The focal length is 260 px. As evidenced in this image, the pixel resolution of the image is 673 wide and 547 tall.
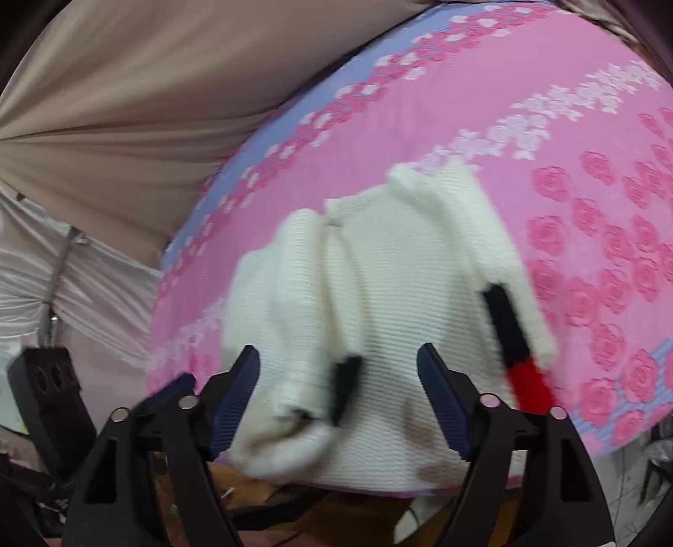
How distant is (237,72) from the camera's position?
406mm

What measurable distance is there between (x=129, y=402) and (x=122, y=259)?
52.2 centimetres

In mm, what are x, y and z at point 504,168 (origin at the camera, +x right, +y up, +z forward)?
(157, 101, 188)

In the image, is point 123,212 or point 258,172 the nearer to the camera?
point 258,172

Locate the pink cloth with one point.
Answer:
(589, 168)

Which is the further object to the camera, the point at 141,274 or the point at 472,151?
the point at 141,274

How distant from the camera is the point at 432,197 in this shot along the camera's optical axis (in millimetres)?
193

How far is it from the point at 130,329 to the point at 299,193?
826 millimetres

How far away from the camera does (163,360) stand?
0.606 metres

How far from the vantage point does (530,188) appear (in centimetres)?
16.9

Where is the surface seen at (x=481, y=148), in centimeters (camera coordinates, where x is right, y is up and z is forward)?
(14.7, 12.9, 20.8)

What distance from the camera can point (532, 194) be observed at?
0.547 feet

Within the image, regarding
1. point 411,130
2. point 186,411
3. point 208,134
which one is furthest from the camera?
point 208,134

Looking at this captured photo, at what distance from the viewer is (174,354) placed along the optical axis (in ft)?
1.796

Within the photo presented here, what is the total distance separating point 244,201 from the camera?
51.4cm

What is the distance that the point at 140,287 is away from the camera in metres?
0.789

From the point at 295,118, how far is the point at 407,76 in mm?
283

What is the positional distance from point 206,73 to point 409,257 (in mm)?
574
